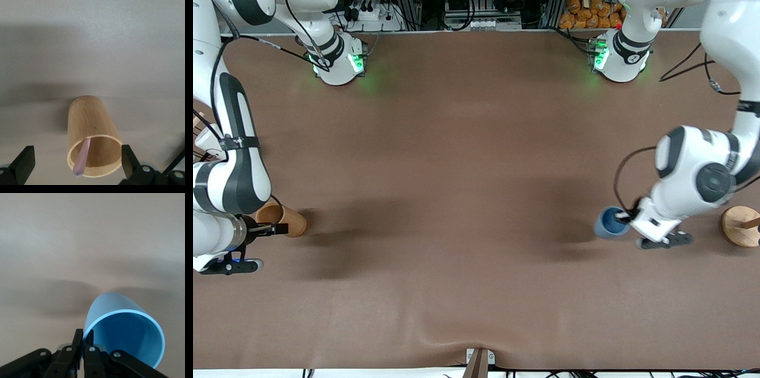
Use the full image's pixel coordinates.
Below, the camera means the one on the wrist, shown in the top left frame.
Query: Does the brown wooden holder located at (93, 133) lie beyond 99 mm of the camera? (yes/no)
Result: yes
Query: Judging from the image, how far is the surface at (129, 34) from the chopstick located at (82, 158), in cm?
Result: 22.0 cm
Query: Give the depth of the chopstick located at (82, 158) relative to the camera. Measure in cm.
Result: 18.0 cm
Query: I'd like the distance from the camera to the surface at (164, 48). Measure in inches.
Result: 11.4 in
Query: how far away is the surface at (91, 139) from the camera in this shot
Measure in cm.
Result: 29.1 cm
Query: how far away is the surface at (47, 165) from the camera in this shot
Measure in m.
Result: 0.363 m
